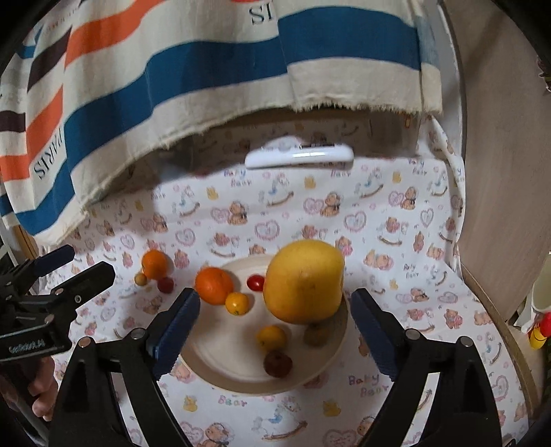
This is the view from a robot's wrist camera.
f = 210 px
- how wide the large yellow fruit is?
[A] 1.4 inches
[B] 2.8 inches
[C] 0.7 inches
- B
